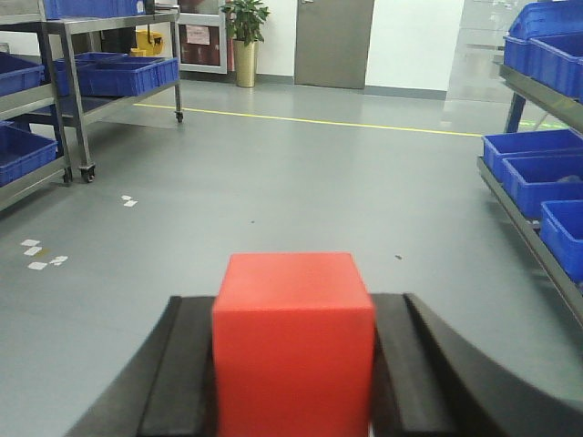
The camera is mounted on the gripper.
What depth does the camera see the point at (573, 72) at?
(a) 3.2 m
(b) 1.6 m
(b)
how far between the point at (137, 259) and the point at (289, 209)
(a) 0.1 m
(b) 0.4 m
(c) 0.2 m
(d) 0.8 m
(d)
Estimate depth: the point at (323, 181).
(a) 9.0 m
(b) 2.7 m
(c) 16.4 m
(d) 5.0 m
(b)
Is distance camera to the point at (289, 209) smaller than 1.3 m?
(a) Yes
(b) No
(b)
Would you say the point at (198, 324) or the point at (493, 409) is farther from the camera?
(a) the point at (198, 324)
(b) the point at (493, 409)
(a)
Is the point at (137, 259) less than 0.8 m from the camera?
(a) No
(b) Yes
(a)
